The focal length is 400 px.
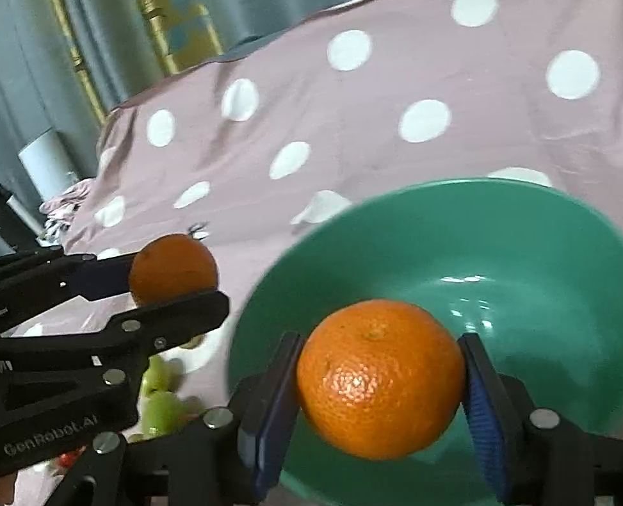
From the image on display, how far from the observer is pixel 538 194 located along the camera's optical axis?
194 millimetres

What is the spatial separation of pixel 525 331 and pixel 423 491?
117mm

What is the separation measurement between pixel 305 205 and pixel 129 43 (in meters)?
0.953

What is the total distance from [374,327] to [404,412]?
0.022 m

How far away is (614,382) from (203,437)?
0.172 metres

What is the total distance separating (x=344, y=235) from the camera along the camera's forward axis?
258 millimetres

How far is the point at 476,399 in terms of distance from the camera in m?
0.086

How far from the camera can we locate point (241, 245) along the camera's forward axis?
0.389 metres

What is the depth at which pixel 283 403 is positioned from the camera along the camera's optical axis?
0.294 feet

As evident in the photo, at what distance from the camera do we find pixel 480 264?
244 millimetres

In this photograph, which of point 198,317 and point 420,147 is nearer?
point 198,317

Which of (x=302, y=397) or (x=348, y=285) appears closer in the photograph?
(x=302, y=397)

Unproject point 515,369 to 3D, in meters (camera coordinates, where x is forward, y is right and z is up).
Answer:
(0.198, 0.115, -0.069)

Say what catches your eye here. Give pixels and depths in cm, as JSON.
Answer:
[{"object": "bowl", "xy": [574, 235], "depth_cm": 17.7}]

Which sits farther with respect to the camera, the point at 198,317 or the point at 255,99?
the point at 255,99

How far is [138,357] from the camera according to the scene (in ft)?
0.392

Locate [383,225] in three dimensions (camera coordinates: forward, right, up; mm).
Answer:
(258, 47, 19)

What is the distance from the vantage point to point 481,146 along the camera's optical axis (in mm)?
399
